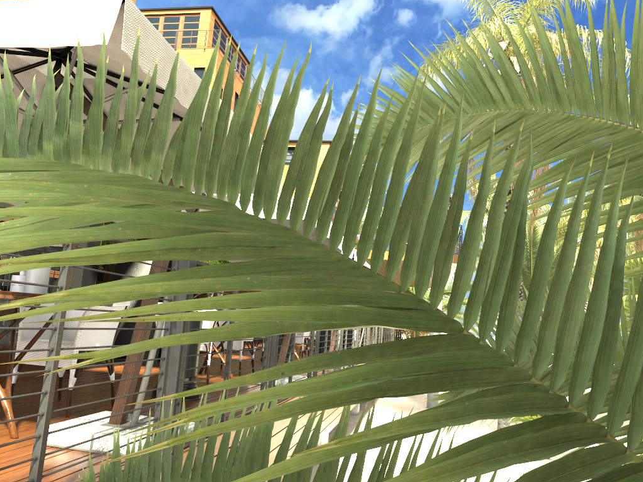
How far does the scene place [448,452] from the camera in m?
0.36

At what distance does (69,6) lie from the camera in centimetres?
211

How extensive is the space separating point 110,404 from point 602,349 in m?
4.25

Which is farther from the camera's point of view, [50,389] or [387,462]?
[50,389]

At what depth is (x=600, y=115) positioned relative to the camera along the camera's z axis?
1.24 m

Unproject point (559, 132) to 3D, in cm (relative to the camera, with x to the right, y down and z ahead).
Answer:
(55, -25, 128)

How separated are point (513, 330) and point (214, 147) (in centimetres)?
167

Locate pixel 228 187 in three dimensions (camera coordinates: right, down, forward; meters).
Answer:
(-0.11, -0.06, 0.66)

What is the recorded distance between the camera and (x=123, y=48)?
2.09m

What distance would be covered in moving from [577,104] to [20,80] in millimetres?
3600

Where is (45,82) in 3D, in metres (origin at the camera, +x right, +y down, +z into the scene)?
(-1.88, -1.07, 3.78)

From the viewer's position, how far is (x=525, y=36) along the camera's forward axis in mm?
1424

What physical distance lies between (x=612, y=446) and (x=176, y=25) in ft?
118

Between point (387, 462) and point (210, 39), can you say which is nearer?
point (387, 462)

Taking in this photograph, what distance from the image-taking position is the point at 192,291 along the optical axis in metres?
0.44

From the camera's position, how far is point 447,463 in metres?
0.28

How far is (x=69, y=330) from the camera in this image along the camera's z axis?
417cm

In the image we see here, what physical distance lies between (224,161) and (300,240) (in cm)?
19

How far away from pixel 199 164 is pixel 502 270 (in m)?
0.38

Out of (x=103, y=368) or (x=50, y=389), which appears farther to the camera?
(x=103, y=368)

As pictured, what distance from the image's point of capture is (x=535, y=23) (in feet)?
4.71

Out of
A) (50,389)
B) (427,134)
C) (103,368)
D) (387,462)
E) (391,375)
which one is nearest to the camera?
(391,375)

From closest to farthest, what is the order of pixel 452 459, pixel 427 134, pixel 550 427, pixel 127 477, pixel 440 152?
pixel 452 459 < pixel 550 427 < pixel 127 477 < pixel 440 152 < pixel 427 134
